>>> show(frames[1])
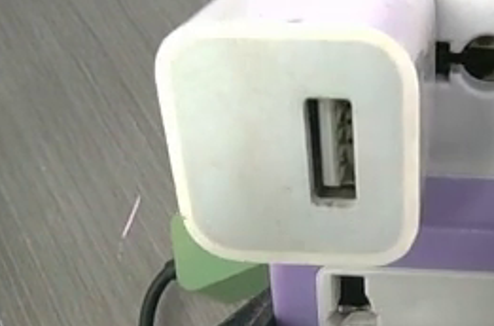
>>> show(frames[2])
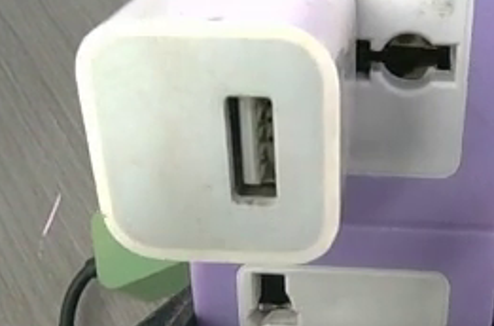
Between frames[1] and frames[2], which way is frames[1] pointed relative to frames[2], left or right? left
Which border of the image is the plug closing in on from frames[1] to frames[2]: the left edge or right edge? left edge
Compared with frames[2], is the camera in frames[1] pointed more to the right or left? left
